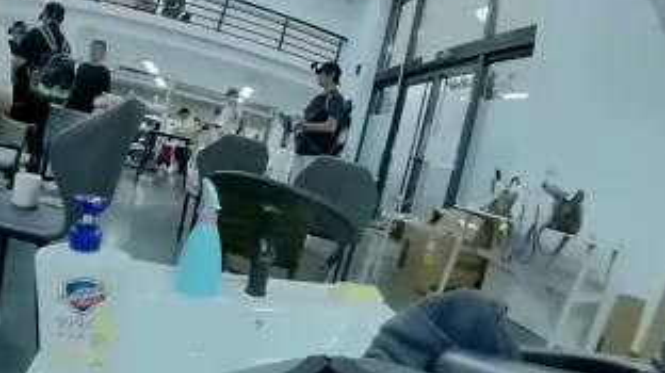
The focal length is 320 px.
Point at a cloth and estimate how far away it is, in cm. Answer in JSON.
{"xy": [442, 331], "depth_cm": 14.0}
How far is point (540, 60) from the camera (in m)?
2.490
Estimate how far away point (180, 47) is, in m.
5.005
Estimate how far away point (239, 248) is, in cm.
96.1
